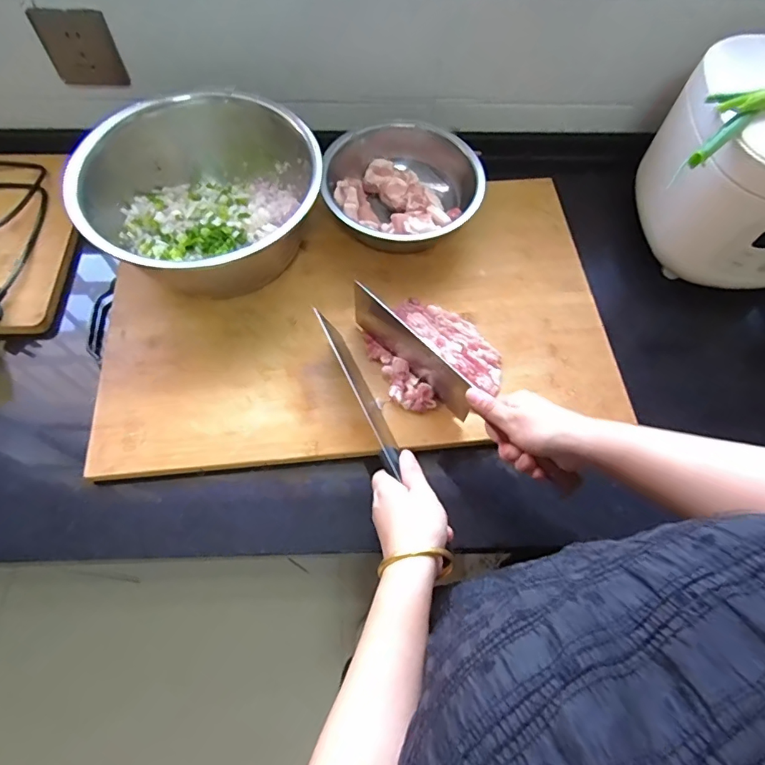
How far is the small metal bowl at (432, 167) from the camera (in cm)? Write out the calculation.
Edges: (320, 187), (486, 186)
Physical span ≈ 21.9 cm
Span in pixels = √((486 - 320)² + (187 - 186)²) = 166 px
Focal length ≈ 490 px
Depth = focal length × physical span / span in pixels = 490 × 21.9 / 166 = 64.6 cm
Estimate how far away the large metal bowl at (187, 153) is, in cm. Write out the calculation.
Edges: (62, 192), (319, 192)
Physical span ≈ 31.3 cm
Span in pixels = 319 - 62 = 257 px
Depth = focal length × physical span / span in pixels = 490 × 31.3 / 257 = 59.7 cm
